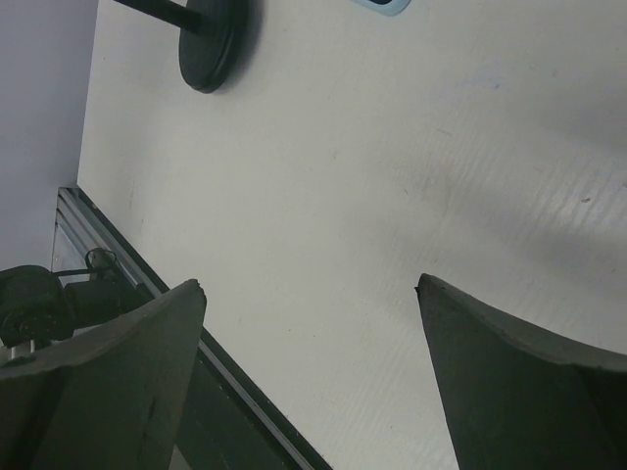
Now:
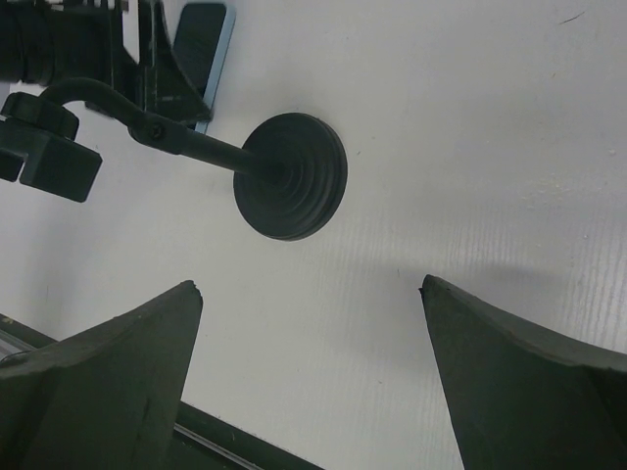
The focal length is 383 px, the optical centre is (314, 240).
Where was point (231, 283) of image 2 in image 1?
[332, 289]
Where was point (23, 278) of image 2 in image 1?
[110, 172]
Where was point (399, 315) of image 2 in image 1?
hidden
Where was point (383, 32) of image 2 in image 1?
out of view
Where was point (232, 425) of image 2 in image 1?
[299, 432]
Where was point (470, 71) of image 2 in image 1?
out of view
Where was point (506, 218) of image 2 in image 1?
out of view
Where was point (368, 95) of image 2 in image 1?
out of view
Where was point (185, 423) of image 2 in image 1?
[250, 399]
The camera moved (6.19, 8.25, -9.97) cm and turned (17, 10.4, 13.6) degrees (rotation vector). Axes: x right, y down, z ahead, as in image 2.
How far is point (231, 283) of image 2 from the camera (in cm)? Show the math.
Same point in image 1: (332, 289)
Lens distortion: small
Without the rotation = (332, 289) rotated by (-17, -10.4, -13.6) degrees = (287, 415)
Disparity in y = 415 − 283 = 132 px
Pixels from centre = 415 − 240 = 175 px
Depth = (focal length × move down − pixels from centre × move ahead) / disparity = (383 × 8.25 − 175 × (-9.97)) / 132 = (3159.75 − (-1744.75)) / 132 = 4904.5 / 132 = 37.2 cm
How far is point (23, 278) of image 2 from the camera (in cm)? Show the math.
Same point in image 1: (110, 172)
Lens distortion: small
Without the rotation = (110, 172) rotated by (-17, -10.4, -13.6) degrees = (9, 351)
Disparity in y = 351 − 278 = 73 px
Pixels from centre = 351 − 240 = 111 px
Depth = (focal length × move down − pixels from centre × move ahead) / disparity = (383 × 8.25 − 111 × (-9.97)) / 73 = (3159.75 − (-1106.67)) / 73 = 4266.42 / 73 = 58.4 cm
